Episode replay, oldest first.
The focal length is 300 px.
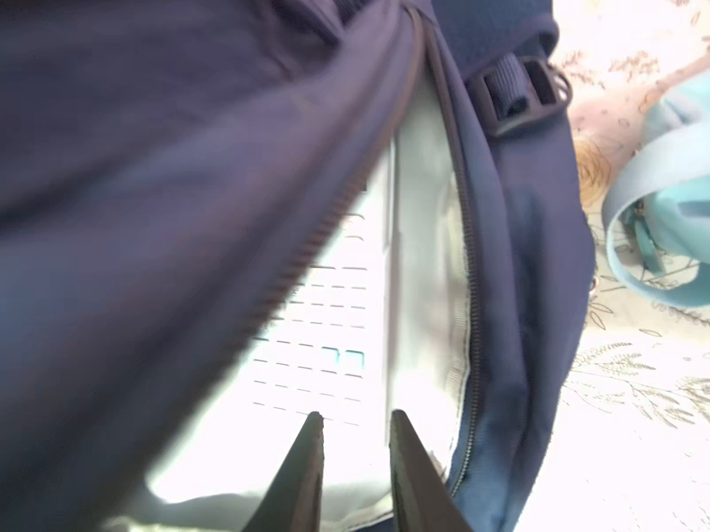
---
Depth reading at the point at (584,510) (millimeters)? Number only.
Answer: 160
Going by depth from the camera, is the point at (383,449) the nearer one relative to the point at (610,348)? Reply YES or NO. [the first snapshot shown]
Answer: YES
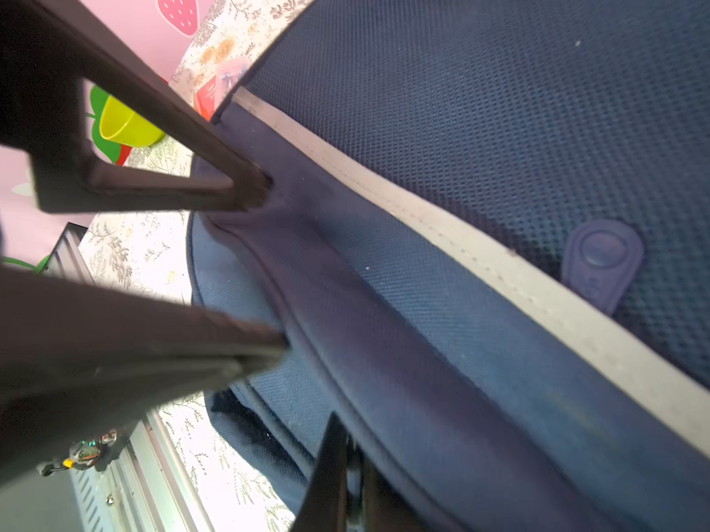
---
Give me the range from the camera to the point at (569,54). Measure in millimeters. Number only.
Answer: 81
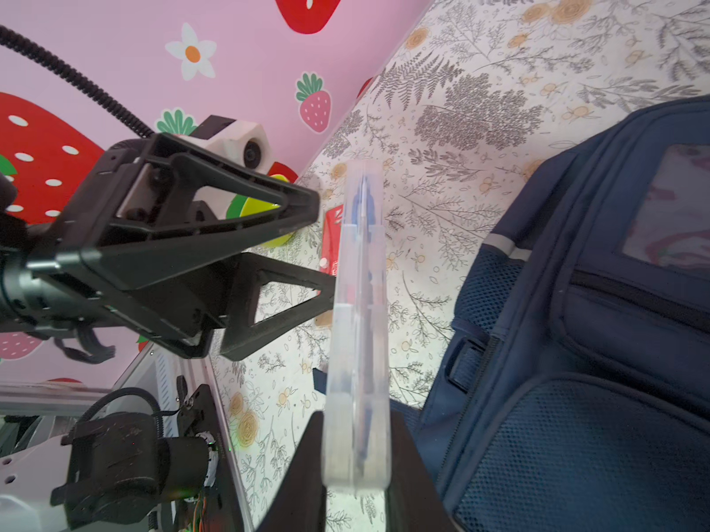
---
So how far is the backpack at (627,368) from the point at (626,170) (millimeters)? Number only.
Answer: 122
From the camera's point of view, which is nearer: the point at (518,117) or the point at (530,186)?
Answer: point at (530,186)
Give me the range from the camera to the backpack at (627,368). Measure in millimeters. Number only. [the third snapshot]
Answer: 146
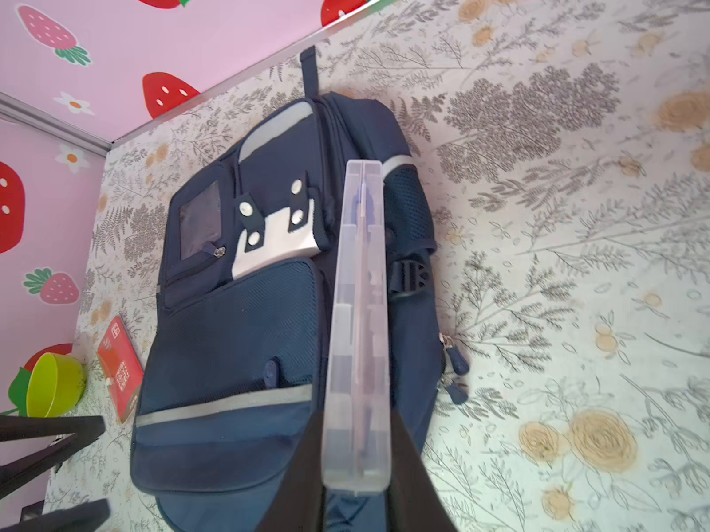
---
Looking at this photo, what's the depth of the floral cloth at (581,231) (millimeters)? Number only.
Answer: 245
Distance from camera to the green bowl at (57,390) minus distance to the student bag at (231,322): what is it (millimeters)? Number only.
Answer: 243
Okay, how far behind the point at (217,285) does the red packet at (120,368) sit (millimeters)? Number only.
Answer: 189
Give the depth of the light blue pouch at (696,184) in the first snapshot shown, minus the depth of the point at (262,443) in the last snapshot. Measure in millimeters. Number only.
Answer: -95
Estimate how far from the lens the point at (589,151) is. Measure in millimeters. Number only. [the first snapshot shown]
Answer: 167
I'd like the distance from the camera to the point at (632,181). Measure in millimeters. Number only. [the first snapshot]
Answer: 117
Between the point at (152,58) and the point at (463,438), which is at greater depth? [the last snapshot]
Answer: point at (152,58)
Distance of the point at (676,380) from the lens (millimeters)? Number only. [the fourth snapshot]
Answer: 206
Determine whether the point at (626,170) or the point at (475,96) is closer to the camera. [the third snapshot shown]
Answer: point at (626,170)
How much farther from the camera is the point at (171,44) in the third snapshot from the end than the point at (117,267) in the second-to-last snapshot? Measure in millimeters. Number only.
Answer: 400
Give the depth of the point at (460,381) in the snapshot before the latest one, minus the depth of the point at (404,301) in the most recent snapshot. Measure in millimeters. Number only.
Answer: -47
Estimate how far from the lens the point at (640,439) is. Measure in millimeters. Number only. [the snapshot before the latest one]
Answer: 126
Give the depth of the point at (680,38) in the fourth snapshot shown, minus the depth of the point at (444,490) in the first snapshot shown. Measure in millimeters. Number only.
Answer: 171
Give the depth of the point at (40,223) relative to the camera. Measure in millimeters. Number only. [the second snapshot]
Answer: 496
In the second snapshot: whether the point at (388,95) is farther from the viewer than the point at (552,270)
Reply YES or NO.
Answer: YES
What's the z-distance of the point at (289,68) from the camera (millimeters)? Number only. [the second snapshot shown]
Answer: 148
